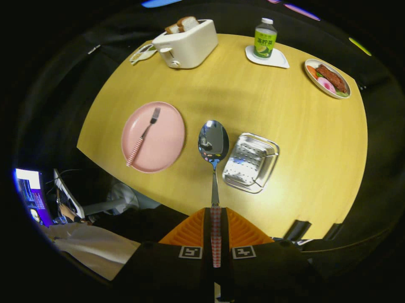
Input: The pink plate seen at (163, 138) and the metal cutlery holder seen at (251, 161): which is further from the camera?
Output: The pink plate.
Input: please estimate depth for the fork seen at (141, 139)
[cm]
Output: 35.6 centimeters.
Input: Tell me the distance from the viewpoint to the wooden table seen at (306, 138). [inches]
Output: Its depth is about 10.8 inches.
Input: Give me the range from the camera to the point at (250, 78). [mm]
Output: 331 millimeters, roughly.
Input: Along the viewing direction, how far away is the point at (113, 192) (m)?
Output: The depth is 1.265 meters.
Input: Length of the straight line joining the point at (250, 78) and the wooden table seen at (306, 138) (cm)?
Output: I get 25.1 centimeters.
